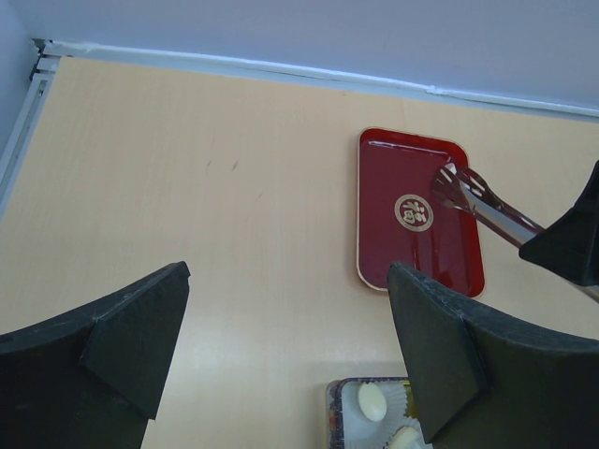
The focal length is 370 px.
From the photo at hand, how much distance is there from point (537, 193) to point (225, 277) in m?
0.475

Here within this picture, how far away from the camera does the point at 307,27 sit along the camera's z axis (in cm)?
50.6

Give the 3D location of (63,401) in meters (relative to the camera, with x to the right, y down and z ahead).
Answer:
(-0.048, 0.035, 0.073)

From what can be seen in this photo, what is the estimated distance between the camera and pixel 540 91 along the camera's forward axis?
0.622 metres

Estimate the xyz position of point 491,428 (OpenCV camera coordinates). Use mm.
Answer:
(38, 40, 73)

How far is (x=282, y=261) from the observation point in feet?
1.424

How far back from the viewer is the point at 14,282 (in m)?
0.372

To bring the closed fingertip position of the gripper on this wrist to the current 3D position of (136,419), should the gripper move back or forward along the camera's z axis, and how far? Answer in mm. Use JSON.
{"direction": "back", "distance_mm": 45}

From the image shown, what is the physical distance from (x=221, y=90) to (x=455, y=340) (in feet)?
1.675

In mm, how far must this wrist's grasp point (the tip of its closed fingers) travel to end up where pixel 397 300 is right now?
45

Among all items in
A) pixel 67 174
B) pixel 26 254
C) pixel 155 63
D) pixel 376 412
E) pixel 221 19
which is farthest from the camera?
pixel 155 63

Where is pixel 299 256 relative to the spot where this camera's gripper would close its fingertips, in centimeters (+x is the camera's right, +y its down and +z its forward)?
(0.3, 1.6, 29.2)

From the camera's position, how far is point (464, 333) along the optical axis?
82mm

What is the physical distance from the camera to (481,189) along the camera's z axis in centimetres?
41.3

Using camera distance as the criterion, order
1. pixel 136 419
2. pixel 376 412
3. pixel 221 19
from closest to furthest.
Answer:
pixel 136 419
pixel 376 412
pixel 221 19

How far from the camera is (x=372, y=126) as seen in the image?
523mm

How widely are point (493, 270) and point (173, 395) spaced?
0.414 metres

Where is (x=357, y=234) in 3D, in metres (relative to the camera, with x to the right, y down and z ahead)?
(0.068, 0.006, 0.450)

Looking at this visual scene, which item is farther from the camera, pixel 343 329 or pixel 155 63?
pixel 155 63

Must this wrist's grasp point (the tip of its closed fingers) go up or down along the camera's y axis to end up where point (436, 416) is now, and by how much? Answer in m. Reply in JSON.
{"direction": "down", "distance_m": 0.036}

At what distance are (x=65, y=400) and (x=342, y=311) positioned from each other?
0.369 m

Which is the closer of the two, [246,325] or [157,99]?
[246,325]

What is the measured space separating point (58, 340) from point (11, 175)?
0.464 metres

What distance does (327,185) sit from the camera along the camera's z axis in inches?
19.19

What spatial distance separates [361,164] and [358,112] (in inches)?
3.71

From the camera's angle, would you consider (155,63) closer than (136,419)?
No

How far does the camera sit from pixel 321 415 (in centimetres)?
37.5
